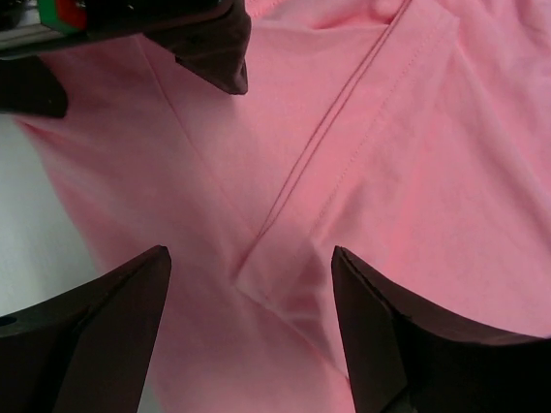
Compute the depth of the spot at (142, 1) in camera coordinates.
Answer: 2.9 inches, roughly.
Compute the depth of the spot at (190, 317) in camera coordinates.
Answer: 7.6 inches, roughly.
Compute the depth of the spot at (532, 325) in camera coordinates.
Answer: 7.9 inches, roughly.
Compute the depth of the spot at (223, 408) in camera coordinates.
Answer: 7.6 inches, roughly.
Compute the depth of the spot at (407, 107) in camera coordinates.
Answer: 7.7 inches, roughly.
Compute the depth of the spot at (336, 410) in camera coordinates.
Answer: 7.7 inches, roughly.
